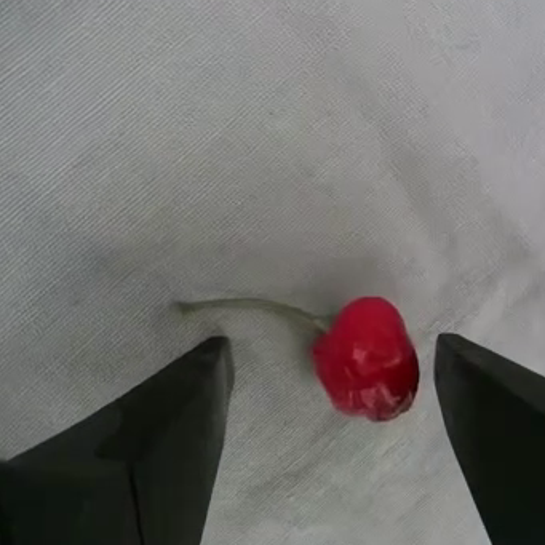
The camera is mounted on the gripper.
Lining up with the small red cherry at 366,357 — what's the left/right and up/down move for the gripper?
Slide 0.6 cm right and 0.7 cm up.
